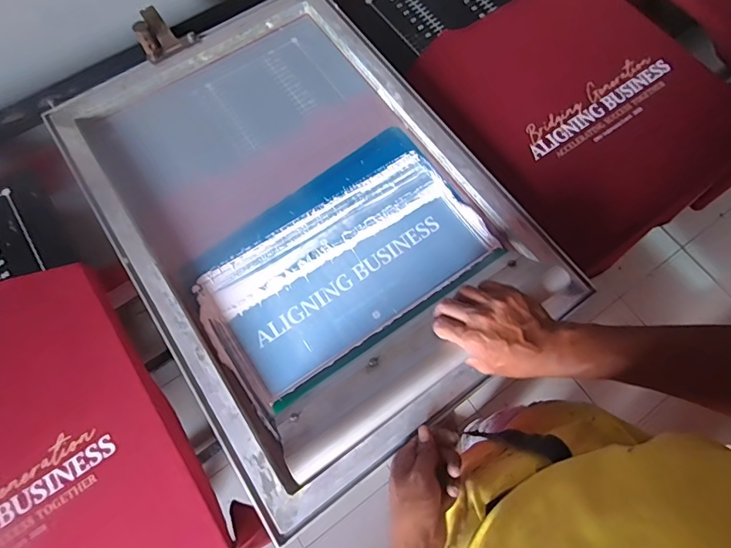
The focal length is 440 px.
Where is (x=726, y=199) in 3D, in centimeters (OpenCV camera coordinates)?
(116.4, -24.3, 138.4)

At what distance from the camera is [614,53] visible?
2.208ft

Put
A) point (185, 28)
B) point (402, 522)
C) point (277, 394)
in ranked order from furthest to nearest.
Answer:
1. point (185, 28)
2. point (277, 394)
3. point (402, 522)

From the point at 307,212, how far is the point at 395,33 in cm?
35.2

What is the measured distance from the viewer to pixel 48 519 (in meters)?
0.51

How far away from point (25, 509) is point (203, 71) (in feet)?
2.02

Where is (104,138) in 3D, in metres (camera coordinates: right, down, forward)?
(-0.373, -0.196, 0.634)

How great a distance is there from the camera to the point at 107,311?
0.58m

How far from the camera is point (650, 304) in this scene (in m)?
1.35

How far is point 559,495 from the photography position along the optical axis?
329mm

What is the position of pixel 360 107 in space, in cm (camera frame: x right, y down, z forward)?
(-0.8, -25.6, 66.4)

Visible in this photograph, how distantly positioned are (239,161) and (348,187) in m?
0.16

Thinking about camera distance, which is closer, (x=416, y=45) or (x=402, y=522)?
(x=402, y=522)

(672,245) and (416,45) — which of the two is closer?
(416,45)

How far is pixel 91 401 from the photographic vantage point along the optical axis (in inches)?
21.35

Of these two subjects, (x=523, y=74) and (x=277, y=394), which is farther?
(x=523, y=74)

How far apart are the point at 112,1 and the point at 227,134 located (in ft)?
1.22

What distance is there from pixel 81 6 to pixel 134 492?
76.9 centimetres

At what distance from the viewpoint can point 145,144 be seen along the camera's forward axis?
0.64 m

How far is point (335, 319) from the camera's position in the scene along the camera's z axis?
22.35 inches

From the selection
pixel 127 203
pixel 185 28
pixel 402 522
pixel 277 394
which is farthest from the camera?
pixel 185 28

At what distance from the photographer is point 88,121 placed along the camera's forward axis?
0.64 m

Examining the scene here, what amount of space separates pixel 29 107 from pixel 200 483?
58.8 centimetres
